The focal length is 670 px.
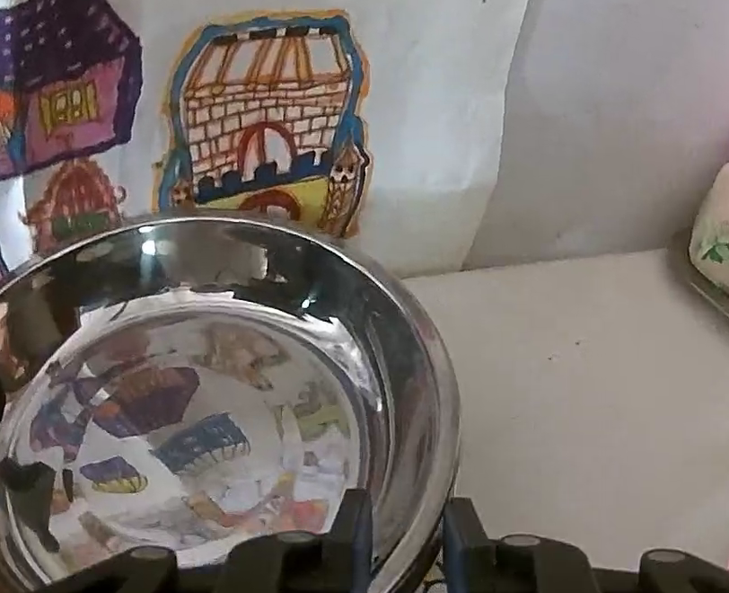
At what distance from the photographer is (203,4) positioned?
0.670ft

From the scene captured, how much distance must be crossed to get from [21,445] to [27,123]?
0.347ft

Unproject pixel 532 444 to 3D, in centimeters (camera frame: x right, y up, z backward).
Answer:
(6.2, -5.4, -23.4)

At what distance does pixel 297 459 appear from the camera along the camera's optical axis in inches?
7.36

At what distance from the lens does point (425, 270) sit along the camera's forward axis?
30.4cm

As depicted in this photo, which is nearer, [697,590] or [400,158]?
[697,590]

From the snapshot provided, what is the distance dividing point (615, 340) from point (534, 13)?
0.487ft

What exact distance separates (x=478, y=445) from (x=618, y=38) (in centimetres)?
19.0

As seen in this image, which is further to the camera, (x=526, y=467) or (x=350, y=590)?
(x=526, y=467)

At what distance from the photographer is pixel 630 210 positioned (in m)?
0.336

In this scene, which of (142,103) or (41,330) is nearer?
(41,330)

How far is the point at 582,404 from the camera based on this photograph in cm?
25.2

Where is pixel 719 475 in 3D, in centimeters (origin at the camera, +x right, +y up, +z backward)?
(13.9, -6.9, -22.7)

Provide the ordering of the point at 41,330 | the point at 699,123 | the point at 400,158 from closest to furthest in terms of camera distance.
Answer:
1. the point at 41,330
2. the point at 400,158
3. the point at 699,123

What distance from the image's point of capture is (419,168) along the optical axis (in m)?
0.269

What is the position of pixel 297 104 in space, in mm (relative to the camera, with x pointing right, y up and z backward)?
(-25, 71, -239)

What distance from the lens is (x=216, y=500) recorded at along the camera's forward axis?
179mm

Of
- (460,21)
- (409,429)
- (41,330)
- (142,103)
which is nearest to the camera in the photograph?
(409,429)

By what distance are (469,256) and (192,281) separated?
0.143 metres

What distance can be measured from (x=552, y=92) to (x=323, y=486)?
7.80 inches

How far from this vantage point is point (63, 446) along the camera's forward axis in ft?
0.589

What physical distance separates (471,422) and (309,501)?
8.3 cm

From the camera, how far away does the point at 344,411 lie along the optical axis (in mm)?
193
